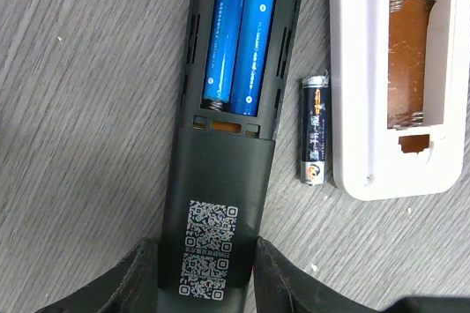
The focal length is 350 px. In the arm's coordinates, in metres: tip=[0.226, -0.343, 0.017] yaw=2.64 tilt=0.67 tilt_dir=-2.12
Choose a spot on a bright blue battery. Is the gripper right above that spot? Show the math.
Bright blue battery: pixel (217, 67)
Where the gripper would land: (207, 246)
Error right in the picture ≈ 0.004 m
Error up in the picture ≈ 0.070 m
Picture right, in the arm's axes = (cos(yaw), sin(yaw)) = (cos(2.64), sin(2.64)) = (-0.877, 0.481)
Picture up, in the arm's axes = (-sin(yaw), cos(yaw)) = (-0.481, -0.877)
Move = error right × picture right + error up × picture up = 0.004 × (-0.877, 0.481) + 0.070 × (-0.481, -0.877) = (-0.037, -0.059) m
Goal = tip + move = (0.226, -0.343) + (-0.037, -0.059) = (0.189, -0.402) m
Distance to move = √((-0.037)² + (-0.059)²) = 0.070 m
Lined up (within 0.02 m)? 0.070 ≥ 0.02, so no
